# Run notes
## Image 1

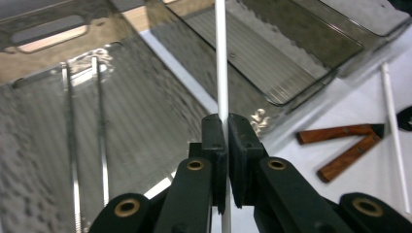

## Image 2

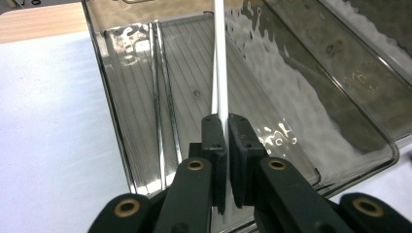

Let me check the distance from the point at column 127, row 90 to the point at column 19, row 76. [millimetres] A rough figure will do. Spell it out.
One hundred eleven millimetres.
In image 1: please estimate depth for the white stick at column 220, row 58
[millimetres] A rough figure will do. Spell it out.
Ninety-eight millimetres.
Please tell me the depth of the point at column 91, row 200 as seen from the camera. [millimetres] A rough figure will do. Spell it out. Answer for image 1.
Two hundred five millimetres.
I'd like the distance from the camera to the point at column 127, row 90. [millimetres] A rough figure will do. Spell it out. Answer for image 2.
Two hundred seventeen millimetres.
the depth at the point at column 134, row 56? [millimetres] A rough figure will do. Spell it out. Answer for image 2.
Two hundred forty-two millimetres.
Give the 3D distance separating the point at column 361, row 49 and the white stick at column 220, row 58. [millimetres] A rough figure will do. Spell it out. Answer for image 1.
Two hundred twenty-four millimetres.
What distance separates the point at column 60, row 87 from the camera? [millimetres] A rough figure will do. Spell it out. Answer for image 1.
Two hundred seventy-three millimetres.
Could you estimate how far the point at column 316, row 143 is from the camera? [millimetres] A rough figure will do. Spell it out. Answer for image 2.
One hundred eighty-six millimetres.
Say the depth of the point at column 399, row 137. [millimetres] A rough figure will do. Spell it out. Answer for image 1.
Two hundred sixty-nine millimetres.
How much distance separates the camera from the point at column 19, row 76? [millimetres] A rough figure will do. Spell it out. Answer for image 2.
Two hundred thirteen millimetres.
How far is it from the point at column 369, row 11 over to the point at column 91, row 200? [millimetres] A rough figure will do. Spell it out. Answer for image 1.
Five hundred nine millimetres.
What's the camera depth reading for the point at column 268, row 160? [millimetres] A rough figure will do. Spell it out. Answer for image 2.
Seventy-three millimetres.
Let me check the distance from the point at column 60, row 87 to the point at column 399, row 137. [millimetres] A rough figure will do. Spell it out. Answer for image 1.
Four hundred forty-four millimetres.
